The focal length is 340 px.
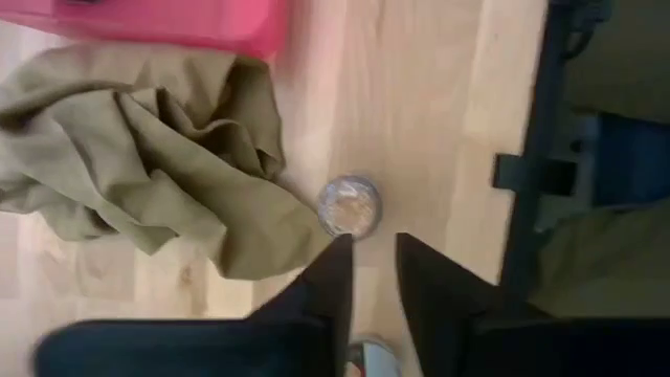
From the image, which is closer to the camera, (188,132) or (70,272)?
(188,132)

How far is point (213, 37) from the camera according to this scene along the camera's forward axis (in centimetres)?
23.6

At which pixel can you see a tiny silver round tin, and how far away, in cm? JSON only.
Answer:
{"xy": [349, 204], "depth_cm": 19.2}

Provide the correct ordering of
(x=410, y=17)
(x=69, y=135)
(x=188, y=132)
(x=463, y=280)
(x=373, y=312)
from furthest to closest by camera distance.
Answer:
(x=373, y=312) → (x=410, y=17) → (x=188, y=132) → (x=69, y=135) → (x=463, y=280)

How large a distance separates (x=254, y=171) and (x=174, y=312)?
0.431ft

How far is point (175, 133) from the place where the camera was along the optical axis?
0.597ft

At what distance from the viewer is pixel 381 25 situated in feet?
0.774

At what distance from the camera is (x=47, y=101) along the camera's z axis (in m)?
0.161

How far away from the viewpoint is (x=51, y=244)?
0.258 m

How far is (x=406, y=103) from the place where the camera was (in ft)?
0.789

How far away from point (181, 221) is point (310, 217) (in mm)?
84

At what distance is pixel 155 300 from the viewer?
0.259m

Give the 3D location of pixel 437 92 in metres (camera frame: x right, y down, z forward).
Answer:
(0.071, -0.070, 0.239)

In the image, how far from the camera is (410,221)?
0.248 metres

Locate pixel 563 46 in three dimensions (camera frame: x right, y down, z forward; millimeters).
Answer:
(155, -100, 230)

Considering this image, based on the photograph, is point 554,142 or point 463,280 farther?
point 554,142

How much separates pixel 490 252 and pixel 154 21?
293 mm

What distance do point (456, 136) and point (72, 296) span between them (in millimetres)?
314

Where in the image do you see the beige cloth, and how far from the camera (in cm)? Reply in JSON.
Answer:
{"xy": [147, 157], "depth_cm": 18.1}
